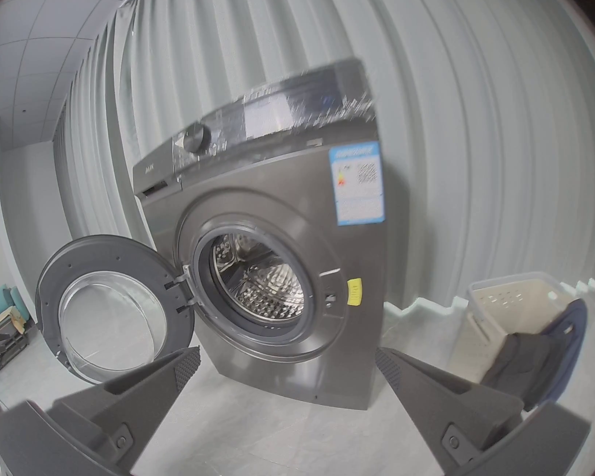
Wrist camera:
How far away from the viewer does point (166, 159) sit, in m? 0.351 metres
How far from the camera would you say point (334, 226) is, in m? 0.297 metres
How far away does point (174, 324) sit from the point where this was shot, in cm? 43.1 centimetres
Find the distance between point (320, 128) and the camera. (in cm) 25.2 centimetres
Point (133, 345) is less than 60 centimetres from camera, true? no
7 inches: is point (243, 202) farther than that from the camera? yes
